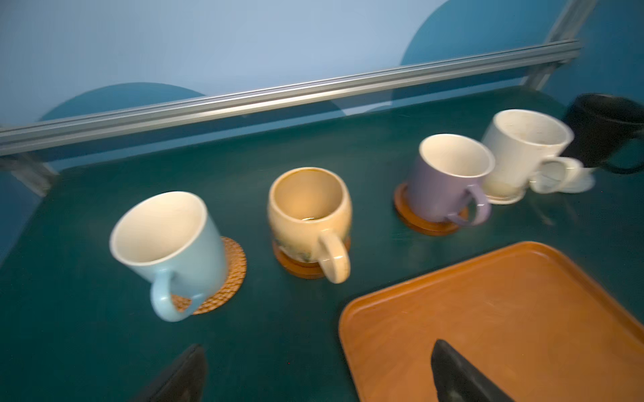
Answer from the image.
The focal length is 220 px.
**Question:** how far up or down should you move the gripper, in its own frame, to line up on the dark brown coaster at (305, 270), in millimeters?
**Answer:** 93 mm down

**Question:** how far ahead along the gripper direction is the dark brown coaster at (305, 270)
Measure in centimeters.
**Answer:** 16.7 cm

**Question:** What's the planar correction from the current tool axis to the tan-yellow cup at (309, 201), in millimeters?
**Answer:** 7 mm to the left, then 23 mm down

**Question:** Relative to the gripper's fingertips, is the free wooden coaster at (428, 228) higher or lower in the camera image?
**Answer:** Higher

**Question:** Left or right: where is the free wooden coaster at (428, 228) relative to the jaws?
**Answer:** Right

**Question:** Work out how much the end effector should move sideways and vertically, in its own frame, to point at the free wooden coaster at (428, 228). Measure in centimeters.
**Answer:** 16.2 cm to the right, then 6.6 cm down

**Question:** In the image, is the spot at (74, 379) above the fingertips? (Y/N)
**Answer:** N

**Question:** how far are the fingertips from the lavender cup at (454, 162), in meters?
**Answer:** 0.331 m

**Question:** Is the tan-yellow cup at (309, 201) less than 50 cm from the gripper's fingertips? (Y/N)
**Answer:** Y

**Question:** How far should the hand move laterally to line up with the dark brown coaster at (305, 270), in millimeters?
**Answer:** 13 mm to the left

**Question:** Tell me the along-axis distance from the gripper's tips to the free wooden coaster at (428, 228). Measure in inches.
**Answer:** 8.7 in

